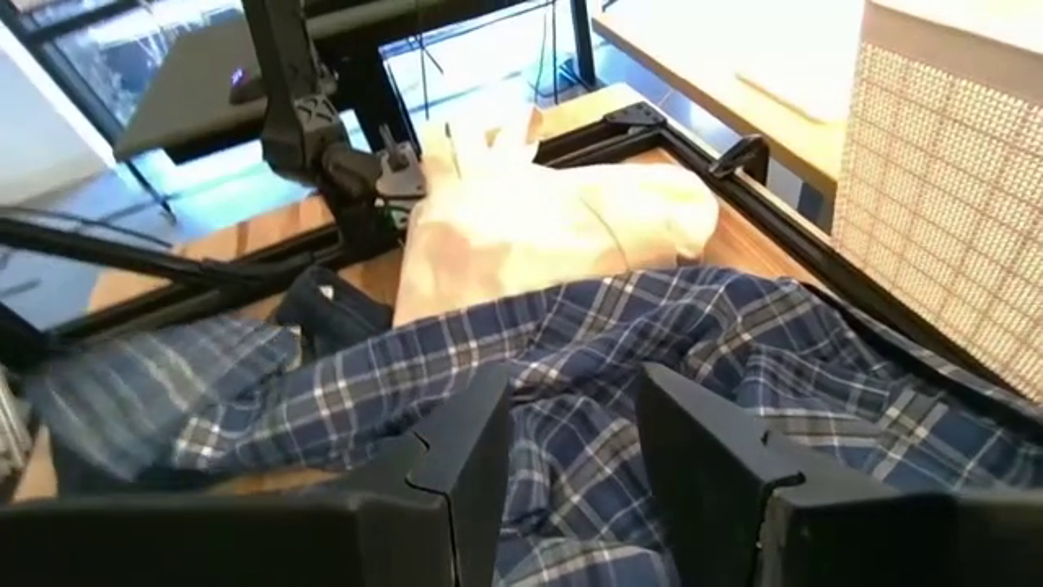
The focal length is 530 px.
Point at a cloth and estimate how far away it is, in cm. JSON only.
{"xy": [523, 227], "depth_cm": 46.8}
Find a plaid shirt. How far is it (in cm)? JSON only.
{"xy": [844, 385], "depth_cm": 33.7}
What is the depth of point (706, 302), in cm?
36.9
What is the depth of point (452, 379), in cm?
40.7
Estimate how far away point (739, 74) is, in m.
0.751
